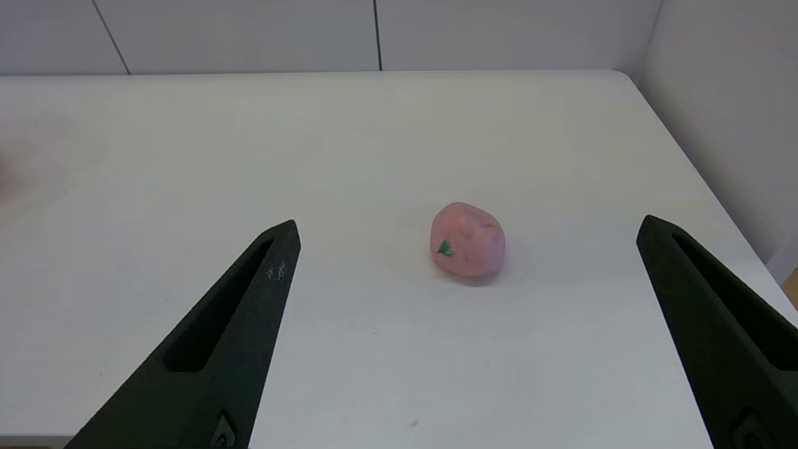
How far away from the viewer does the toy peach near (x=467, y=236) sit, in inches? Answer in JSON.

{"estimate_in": 12.4}

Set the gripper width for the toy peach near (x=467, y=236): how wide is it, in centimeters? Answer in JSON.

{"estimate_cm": 5.6}

